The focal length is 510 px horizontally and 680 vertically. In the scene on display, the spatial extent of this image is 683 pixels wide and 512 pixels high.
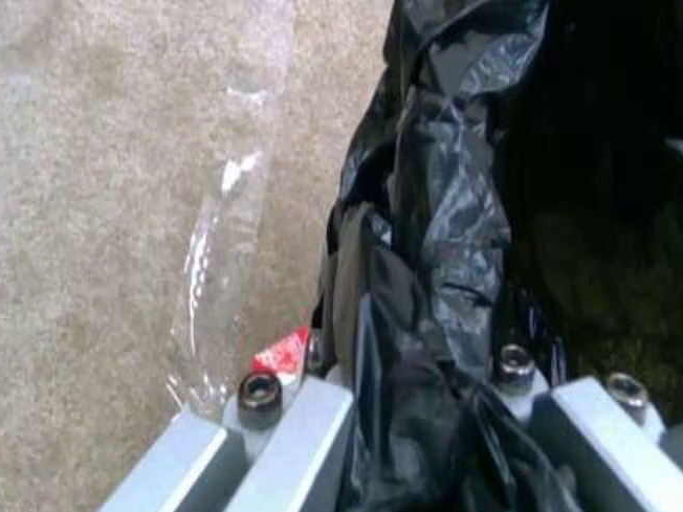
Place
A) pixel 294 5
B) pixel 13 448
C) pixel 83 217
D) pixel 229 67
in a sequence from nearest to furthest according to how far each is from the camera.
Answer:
pixel 13 448
pixel 83 217
pixel 229 67
pixel 294 5

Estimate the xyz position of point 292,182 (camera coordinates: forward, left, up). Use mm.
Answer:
(453, 43, 49)

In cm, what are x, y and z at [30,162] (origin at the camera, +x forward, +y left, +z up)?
(37.8, 22.7, 5.1)

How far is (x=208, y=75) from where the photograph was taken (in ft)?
1.498

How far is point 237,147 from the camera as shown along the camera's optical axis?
445mm

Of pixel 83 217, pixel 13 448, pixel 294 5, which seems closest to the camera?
pixel 13 448

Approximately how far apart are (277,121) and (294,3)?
0.374 feet

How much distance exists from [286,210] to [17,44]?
0.229m

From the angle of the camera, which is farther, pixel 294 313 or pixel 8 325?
pixel 294 313

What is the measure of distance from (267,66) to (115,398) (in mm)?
258

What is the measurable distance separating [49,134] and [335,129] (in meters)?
0.238

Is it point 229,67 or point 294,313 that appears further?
point 229,67

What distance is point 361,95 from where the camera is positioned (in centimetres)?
51.5

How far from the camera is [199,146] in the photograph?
433 millimetres

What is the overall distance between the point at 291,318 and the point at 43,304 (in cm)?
17.4

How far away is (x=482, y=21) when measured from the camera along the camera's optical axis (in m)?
0.114

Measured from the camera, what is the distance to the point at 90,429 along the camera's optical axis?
0.340 metres

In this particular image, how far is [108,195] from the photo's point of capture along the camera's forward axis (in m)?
0.391

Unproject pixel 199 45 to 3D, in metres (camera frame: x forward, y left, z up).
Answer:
(0.462, 0.128, 0.143)

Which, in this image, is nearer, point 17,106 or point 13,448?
point 13,448

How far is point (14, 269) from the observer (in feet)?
1.157

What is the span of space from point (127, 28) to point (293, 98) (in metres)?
0.149

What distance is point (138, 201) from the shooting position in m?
0.399
